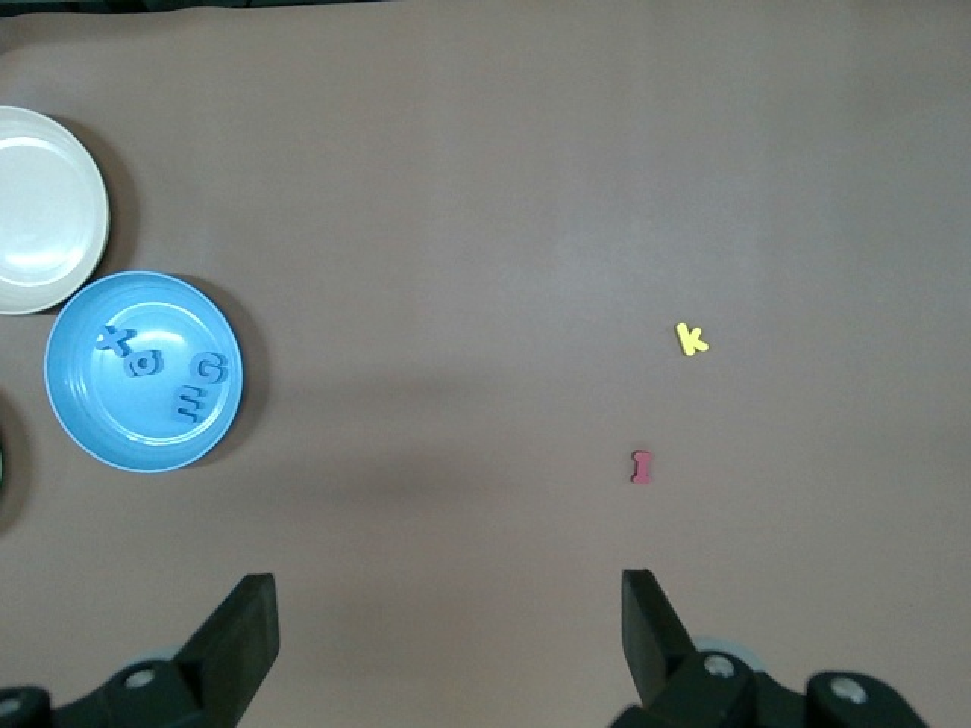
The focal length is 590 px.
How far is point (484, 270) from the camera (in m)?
0.58
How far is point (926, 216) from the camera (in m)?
0.56
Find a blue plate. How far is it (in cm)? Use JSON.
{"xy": [143, 363], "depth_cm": 58.7}
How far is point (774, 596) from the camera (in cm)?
59.0
